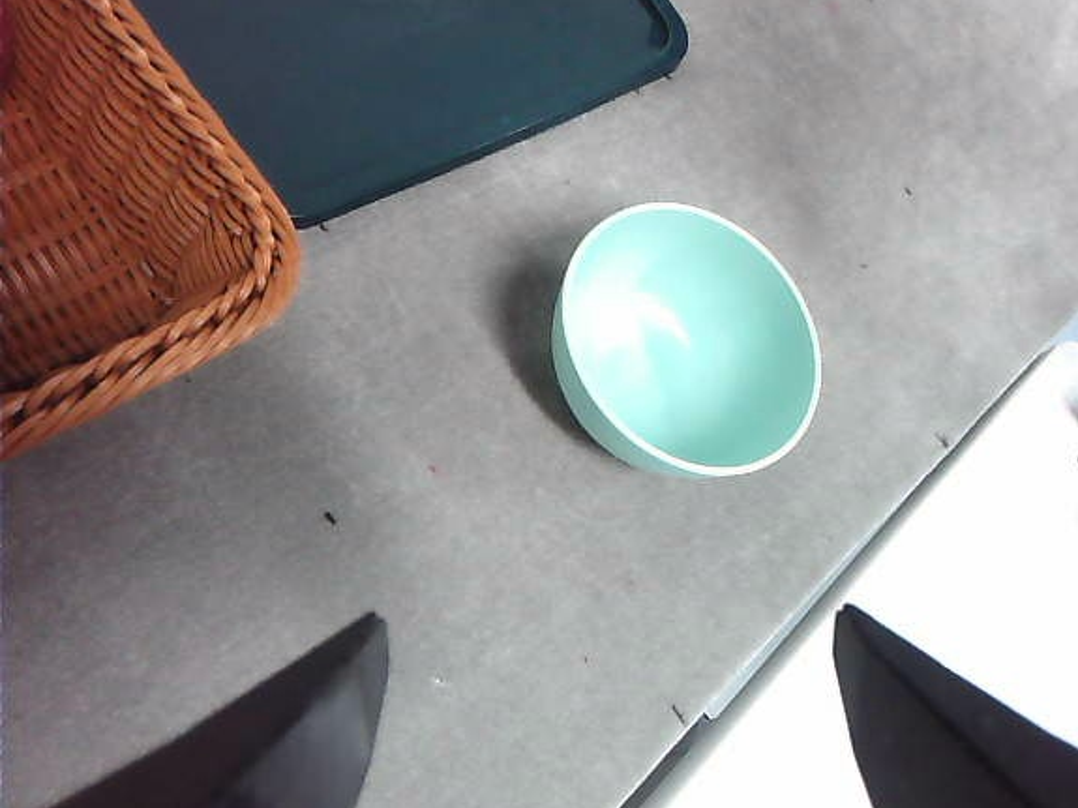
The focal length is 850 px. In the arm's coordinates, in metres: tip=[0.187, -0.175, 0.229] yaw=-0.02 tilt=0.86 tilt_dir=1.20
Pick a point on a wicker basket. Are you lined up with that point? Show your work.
Wicker basket: pixel (152, 250)
Where the gripper would land if lowered vertically: (398, 747)
Offset right in the image ≈ -0.108 m
Offset up in the image ≈ 0.163 m
Image right, in the arm's axes = (cos(yaw), sin(yaw)) = (cos(-0.02), sin(-0.02)) = (1.000, -0.020)
Image up, in the arm's axes = (-sin(yaw), cos(yaw)) = (0.020, 1.000)
Move = offset right · image right + offset up · image up = -0.108 · (1.000, -0.020) + 0.163 · (0.020, 1.000) = (-0.105, 0.165) m
Target = tip + move = (0.187, -0.175) + (-0.105, 0.165) = (0.082, -0.010) m
Distance to move = √((-0.105)² + 0.165²) = 0.196 m
Lined up (within 0.02 m)? 0.196 ≥ 0.02, so no
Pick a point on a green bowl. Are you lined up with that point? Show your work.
Green bowl: pixel (685, 334)
Where the gripper would land if lowered vertically: (398, 747)
Offset right in the image ≈ 0.115 m
Offset up in the image ≈ 0.189 m
Image right, in the arm's axes = (cos(yaw), sin(yaw)) = (cos(-0.02), sin(-0.02)) = (1.000, -0.020)
Image up, in the arm's axes = (-sin(yaw), cos(yaw)) = (0.020, 1.000)
Move = offset right · image right + offset up · image up = 0.115 · (1.000, -0.020) + 0.189 · (0.020, 1.000) = (0.119, 0.187) m
Target = tip + move = (0.187, -0.175) + (0.119, 0.187) = (0.306, 0.012) m
Distance to move = √(0.119² + 0.187²) = 0.222 m
Lined up (within 0.02 m)? 0.222 ≥ 0.02, so no
